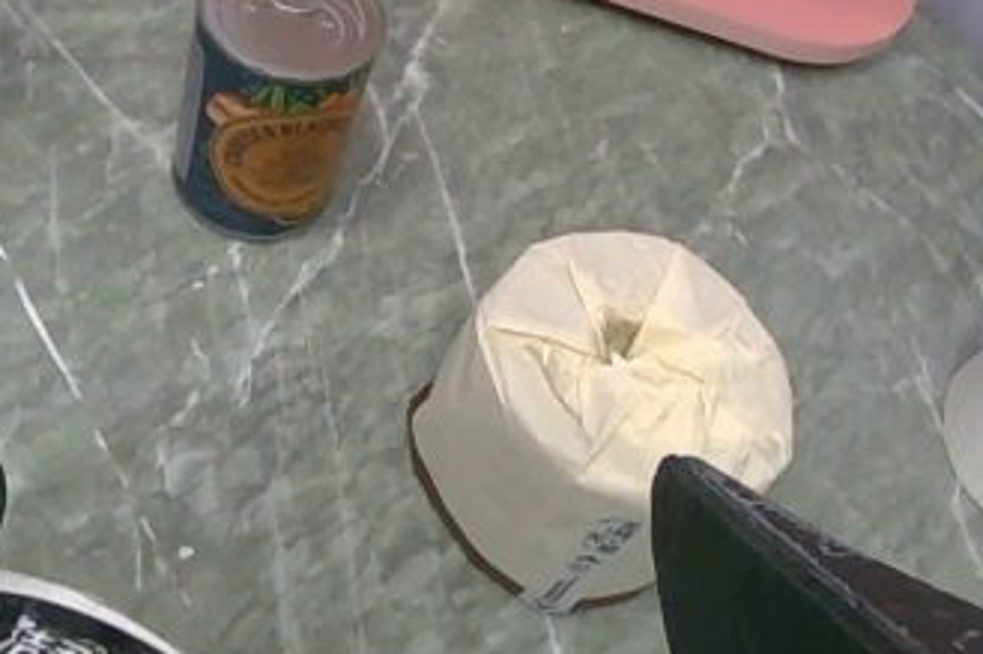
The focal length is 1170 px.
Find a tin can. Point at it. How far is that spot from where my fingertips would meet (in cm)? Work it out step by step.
Where the fingertips would meet: pixel (320, 478), depth ≈ 14.9 cm
Tin can: pixel (288, 34), depth ≈ 44.7 cm
Ahead = object depth - fingertip depth = 44.7 - 14.9 = 29.8 cm
Right of the fingertips ≈ -2.4 cm
Down from the fingertips ≈ -13.4 cm
Distance = √(ahead² + right² + down²) = √(29.8² + (-2.4)² + (-13.4)²) = 32.8 cm
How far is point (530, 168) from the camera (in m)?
0.588
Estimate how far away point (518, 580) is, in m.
0.452
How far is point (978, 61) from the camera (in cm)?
72.4
